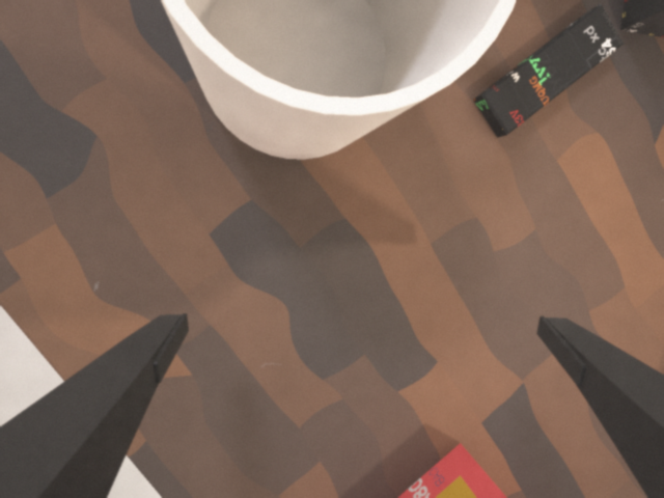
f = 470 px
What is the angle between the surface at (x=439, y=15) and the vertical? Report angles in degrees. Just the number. 0
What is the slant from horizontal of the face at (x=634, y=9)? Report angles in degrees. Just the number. 90
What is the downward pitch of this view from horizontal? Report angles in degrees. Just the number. 79
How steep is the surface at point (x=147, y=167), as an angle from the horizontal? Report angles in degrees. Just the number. 0
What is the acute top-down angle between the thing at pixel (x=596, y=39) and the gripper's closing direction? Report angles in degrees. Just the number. 38
